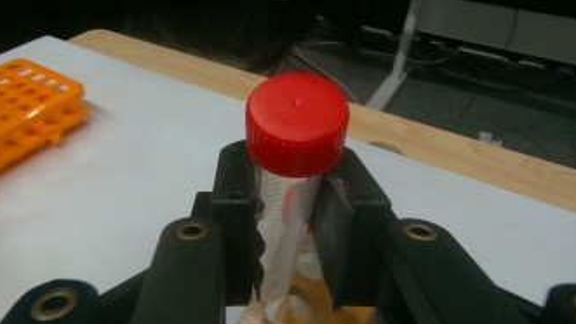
<question>From this view, does the red cap at pixel 296,103 appear narrower than 3.3 cm?</question>
<answer>yes</answer>
<question>As the image shows it, is the red cap at pixel 296,103 left or right of the orange rack at pixel 14,112?</question>
<answer>right</answer>
<question>Imagine the robot picked up the orange rack at pixel 14,112 and placed it at the red cap at pixel 296,103. Would it have moved the object closer to the camera or farther from the camera?</question>
<answer>closer</answer>
